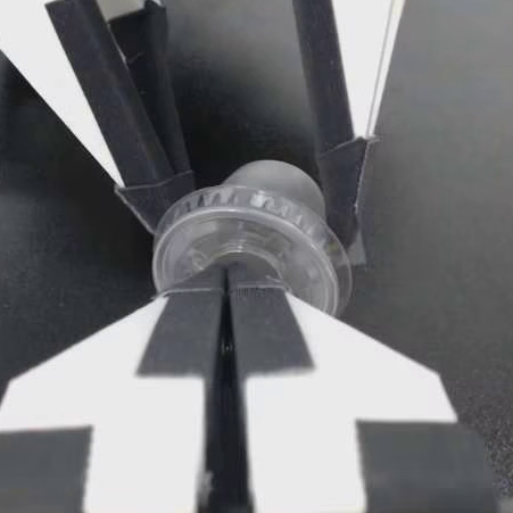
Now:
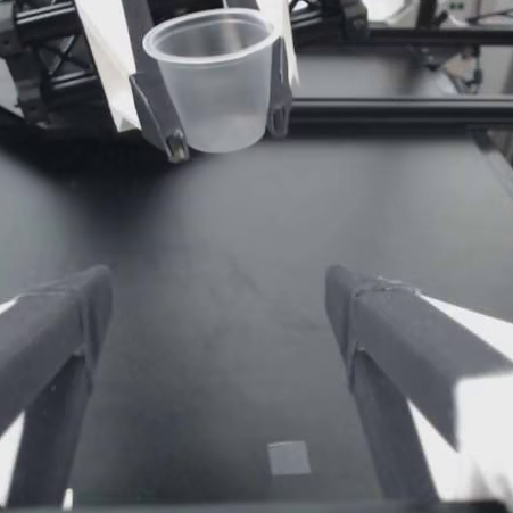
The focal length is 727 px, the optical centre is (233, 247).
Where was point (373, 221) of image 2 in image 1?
out of view
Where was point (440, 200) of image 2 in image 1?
out of view
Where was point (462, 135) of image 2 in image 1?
out of view
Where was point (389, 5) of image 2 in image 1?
out of view
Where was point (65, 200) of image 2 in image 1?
out of view
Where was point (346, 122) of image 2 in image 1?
out of view
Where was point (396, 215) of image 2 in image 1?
out of view
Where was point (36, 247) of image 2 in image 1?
out of view
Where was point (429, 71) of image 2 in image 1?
out of view
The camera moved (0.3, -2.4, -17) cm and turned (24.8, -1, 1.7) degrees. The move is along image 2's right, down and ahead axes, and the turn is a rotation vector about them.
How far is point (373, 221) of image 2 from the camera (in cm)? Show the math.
Same point in image 1: out of view, so can't triangulate
Depth by eye ≈ 49.5 cm
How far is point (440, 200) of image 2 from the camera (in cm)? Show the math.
Same point in image 1: out of view, so can't triangulate
Depth by eye ≈ 51.6 cm
